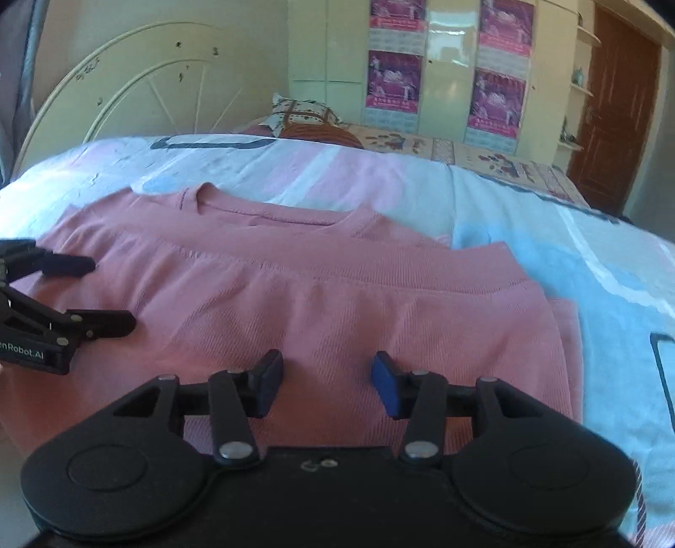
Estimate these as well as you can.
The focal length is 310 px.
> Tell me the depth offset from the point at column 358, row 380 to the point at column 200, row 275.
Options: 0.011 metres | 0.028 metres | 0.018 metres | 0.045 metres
0.045 metres
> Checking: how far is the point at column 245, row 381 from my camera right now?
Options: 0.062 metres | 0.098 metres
0.098 metres
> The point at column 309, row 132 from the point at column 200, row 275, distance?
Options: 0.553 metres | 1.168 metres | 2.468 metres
1.168 metres
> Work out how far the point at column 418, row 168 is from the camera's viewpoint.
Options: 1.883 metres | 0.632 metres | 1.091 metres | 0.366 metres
0.366 metres
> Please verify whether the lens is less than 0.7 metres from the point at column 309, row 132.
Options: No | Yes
No
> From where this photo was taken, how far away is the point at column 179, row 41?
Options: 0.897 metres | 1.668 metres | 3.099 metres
0.897 metres
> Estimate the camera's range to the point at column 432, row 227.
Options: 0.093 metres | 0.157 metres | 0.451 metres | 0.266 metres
0.266 metres
